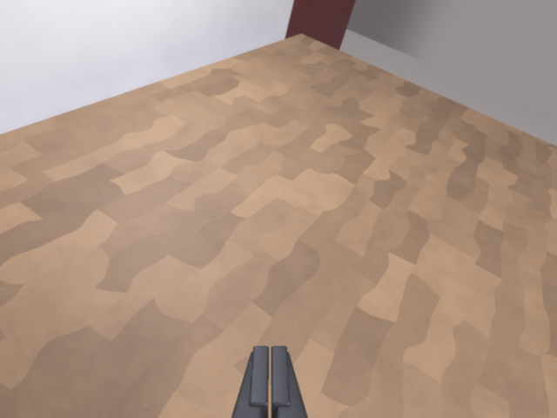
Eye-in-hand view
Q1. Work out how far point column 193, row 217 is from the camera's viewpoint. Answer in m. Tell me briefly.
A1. Point column 193, row 217 appears at a camera distance of 0.437 m.

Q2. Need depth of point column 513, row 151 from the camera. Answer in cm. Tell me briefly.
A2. The distance from the camera to point column 513, row 151 is 77.5 cm.

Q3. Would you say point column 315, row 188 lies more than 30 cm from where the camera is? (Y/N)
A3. Y.

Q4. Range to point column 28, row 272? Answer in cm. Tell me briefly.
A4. Point column 28, row 272 is at a depth of 34.2 cm.

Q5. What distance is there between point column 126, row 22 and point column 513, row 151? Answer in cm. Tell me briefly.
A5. The estimated distance from point column 513, row 151 to point column 126, row 22 is 72.1 cm.

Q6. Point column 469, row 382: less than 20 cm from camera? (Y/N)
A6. N.

